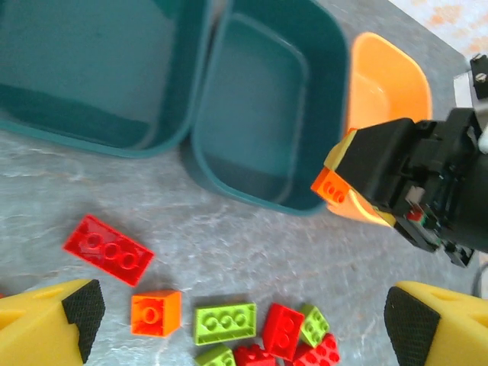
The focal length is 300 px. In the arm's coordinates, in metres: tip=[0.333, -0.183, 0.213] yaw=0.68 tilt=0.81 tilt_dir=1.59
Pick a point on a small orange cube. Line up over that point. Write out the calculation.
Small orange cube: pixel (156, 313)
Where the gripper would land: (128, 257)
Offset right in the picture ≈ 0.024 m
Offset up in the picture ≈ -0.047 m
Picture right, in the arm's axes = (cos(yaw), sin(yaw)) = (cos(0.68), sin(0.68)) = (0.778, 0.629)
Picture up, in the arm's axes = (-sin(yaw), cos(yaw)) = (-0.629, 0.778)
Move = offset right × picture right + offset up × picture up = 0.024 × (0.778, 0.629) + (-0.047) × (-0.629, 0.778) = (0.048, -0.021) m
Goal = tip + move = (0.333, -0.183) + (0.048, -0.021) = (0.381, -0.204) m
Distance to move = √(0.048² + (-0.021)²) = 0.052 m
Already lined up (within 0.02 m)? 0.052 ≥ 0.02, so no
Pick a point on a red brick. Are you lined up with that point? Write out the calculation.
Red brick: pixel (108, 250)
Where the gripper would land: (128, 257)
Offset right in the picture ≈ -0.015 m
Offset up in the picture ≈ 0.006 m
Picture right, in the arm's axes = (cos(yaw), sin(yaw)) = (cos(0.68), sin(0.68)) = (0.778, 0.629)
Picture up, in the arm's axes = (-sin(yaw), cos(yaw)) = (-0.629, 0.778)
Move = offset right × picture right + offset up × picture up = -0.015 × (0.778, 0.629) + 0.006 × (-0.629, 0.778) = (-0.015, -0.005) m
Goal = tip + move = (0.333, -0.183) + (-0.015, -0.005) = (0.318, -0.188) m
Distance to move = √((-0.015)² + (-0.005)²) = 0.016 m
Lined up (within 0.02 m)? 0.016 < 0.02, so yes
